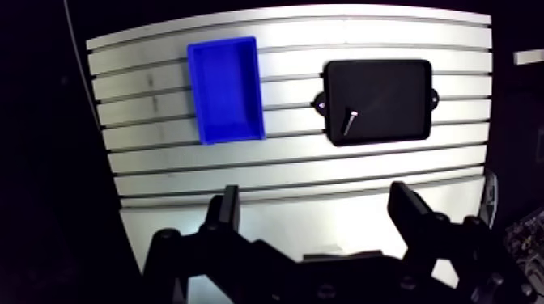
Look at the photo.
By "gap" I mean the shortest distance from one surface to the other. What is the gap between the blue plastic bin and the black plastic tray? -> 10.7 cm.
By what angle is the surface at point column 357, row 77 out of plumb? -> 88°.
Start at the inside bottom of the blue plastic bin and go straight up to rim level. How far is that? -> 7.0 cm.
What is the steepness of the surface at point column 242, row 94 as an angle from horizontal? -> 2°.
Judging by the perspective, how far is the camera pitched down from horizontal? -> 72°.
